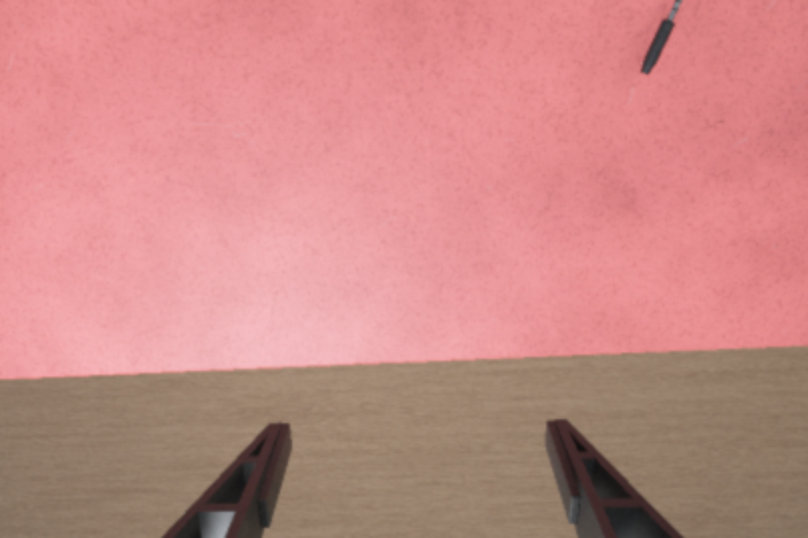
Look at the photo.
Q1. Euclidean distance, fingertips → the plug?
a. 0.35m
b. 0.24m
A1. b

